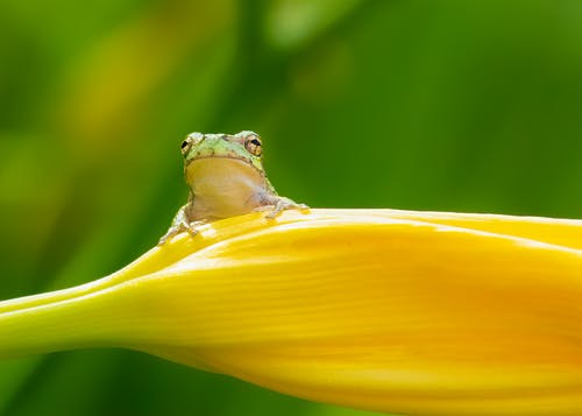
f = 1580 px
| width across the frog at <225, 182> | 13 millimetres. |
